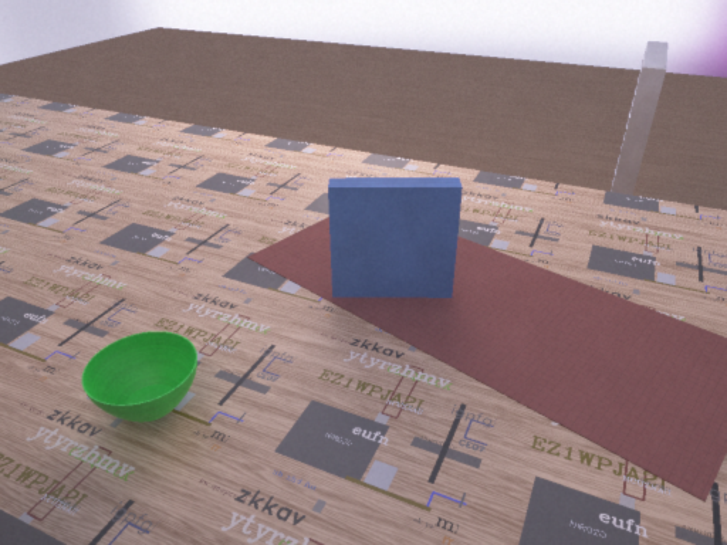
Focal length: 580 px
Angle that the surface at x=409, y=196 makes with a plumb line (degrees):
0°
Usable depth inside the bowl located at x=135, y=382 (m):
0.05 m
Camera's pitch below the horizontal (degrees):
33°
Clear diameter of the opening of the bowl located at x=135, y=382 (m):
0.10 m
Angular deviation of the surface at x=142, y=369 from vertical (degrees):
36°
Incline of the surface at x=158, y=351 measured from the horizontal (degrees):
64°
